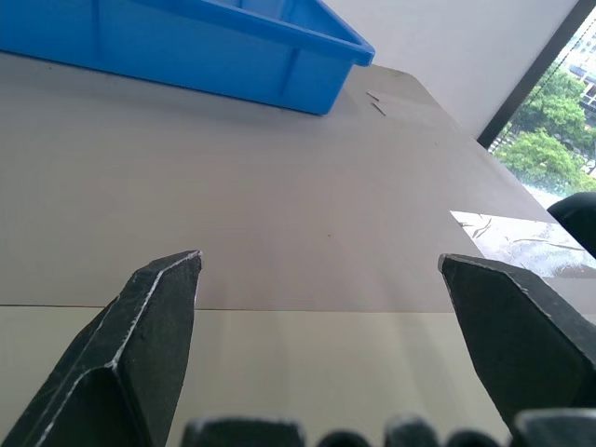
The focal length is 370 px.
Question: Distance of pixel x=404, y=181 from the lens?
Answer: 281 millimeters

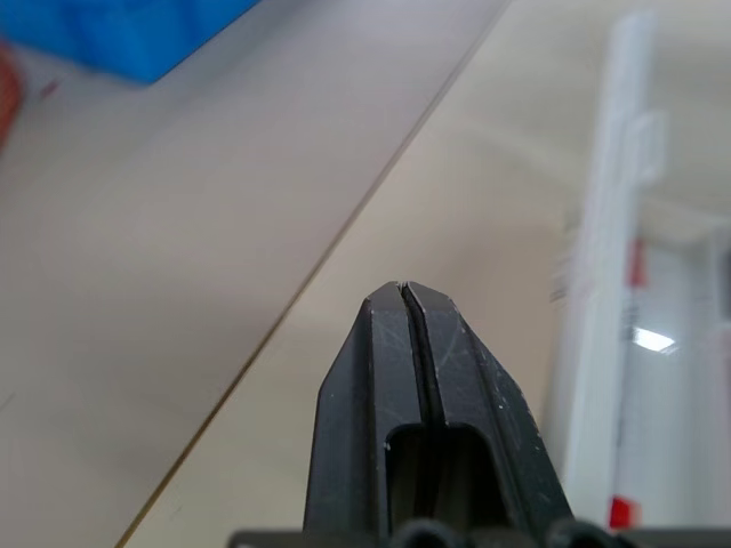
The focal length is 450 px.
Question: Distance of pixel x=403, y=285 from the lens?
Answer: 86 millimeters

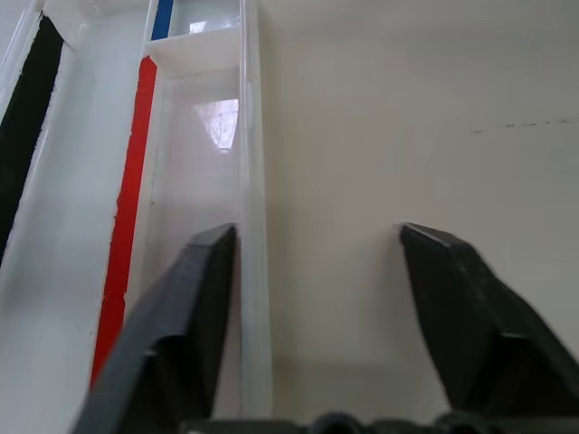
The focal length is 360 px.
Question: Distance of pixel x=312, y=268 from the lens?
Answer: 100 millimeters

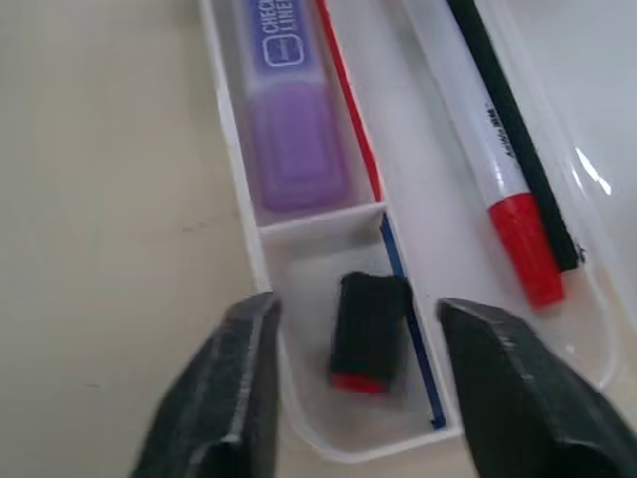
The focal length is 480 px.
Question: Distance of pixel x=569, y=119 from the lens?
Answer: 142 millimeters

